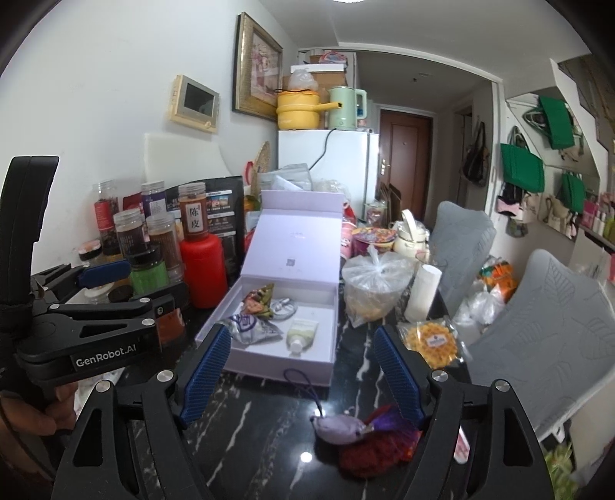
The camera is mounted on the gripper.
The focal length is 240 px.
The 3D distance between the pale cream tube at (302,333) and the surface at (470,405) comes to 14.2 inches.
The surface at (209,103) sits 24.5 inches from the camera.
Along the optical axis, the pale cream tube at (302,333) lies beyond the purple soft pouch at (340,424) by 7.6 inches.
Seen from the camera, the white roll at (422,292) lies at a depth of 17.2 inches.
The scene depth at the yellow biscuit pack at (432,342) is 13.5 inches.
